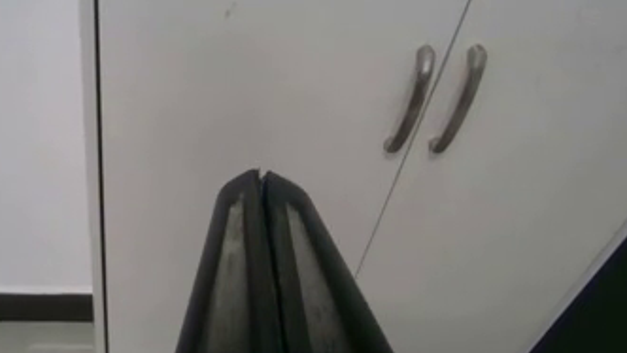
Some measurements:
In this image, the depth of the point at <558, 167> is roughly 531 millimetres.
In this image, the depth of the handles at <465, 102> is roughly 448 millimetres.
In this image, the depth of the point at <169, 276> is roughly 510 millimetres.
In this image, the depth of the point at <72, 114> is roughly 699 millimetres.
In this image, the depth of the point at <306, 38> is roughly 394 millimetres.
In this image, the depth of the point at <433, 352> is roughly 693 millimetres.
